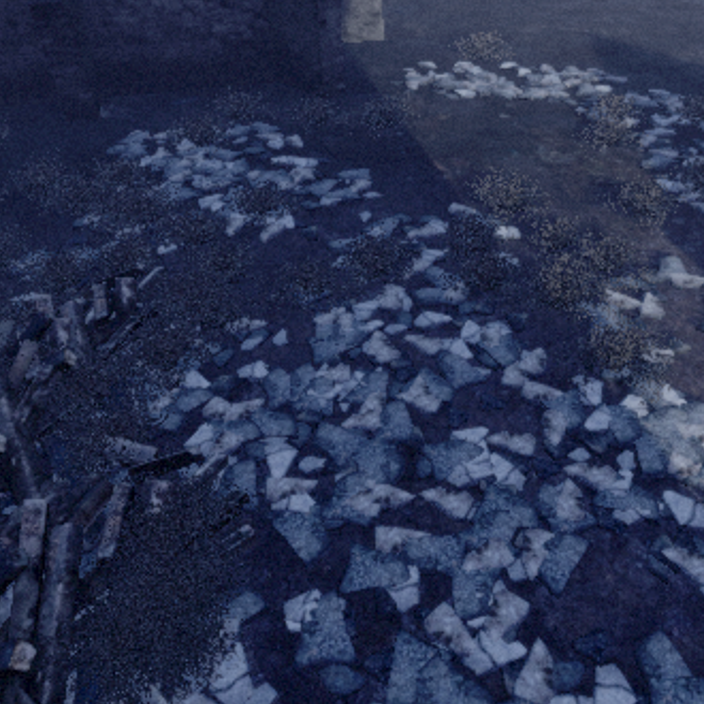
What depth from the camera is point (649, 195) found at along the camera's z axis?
10.6 meters

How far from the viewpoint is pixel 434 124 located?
44.3 ft

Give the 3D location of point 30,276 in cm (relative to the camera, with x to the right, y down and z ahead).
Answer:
(-417, -104, 943)

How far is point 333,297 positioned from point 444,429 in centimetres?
279

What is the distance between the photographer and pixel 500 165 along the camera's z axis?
12039 mm

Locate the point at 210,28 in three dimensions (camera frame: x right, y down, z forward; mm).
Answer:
(-2999, -7035, 14727)

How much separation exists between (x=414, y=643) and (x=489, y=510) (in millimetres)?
1447

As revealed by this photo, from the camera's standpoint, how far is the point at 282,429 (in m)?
7.47

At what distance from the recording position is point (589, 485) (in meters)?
6.68

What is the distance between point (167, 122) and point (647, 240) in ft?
31.9

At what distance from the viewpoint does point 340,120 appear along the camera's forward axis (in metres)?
13.6

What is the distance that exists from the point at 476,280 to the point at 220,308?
11.0 ft

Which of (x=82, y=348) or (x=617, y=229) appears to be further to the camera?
(x=617, y=229)

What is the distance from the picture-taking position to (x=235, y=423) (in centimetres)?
759

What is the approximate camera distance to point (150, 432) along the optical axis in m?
7.67

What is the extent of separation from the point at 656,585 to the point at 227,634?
366 centimetres

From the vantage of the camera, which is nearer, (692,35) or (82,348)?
(82,348)

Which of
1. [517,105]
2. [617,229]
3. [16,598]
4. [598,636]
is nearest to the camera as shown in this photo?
[598,636]

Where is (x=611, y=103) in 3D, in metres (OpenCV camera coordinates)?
(5.50, -5.27, 13.62)

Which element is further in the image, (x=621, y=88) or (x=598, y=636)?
(x=621, y=88)

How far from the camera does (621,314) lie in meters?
7.97

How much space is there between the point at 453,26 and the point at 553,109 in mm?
6362

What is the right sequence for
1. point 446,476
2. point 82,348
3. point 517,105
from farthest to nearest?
1. point 517,105
2. point 82,348
3. point 446,476
